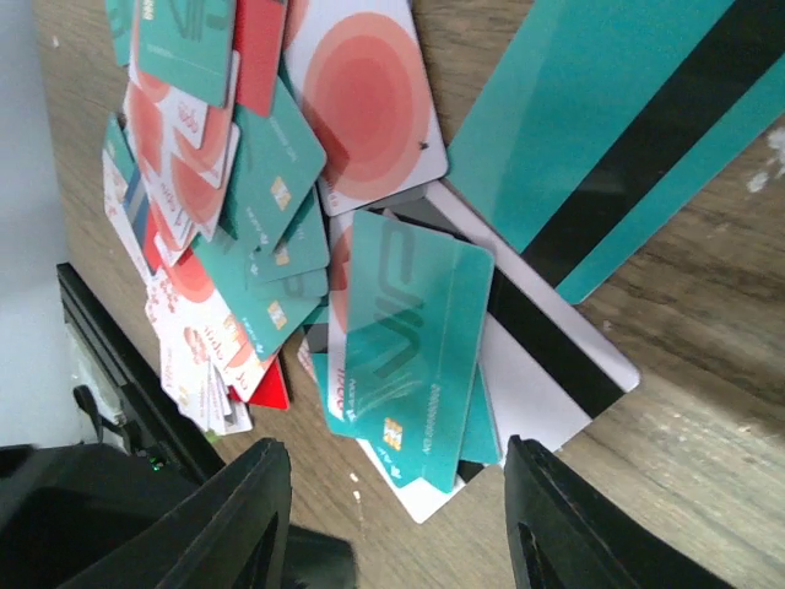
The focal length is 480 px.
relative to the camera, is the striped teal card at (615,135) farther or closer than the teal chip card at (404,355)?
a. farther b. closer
b.
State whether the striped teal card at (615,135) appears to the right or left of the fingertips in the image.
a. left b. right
b.
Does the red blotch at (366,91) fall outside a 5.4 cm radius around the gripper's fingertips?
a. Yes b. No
a.
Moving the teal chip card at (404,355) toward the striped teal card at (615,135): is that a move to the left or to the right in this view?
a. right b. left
a.
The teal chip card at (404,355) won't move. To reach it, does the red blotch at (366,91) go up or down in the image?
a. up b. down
b.
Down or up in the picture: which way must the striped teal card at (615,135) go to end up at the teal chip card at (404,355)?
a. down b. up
a.
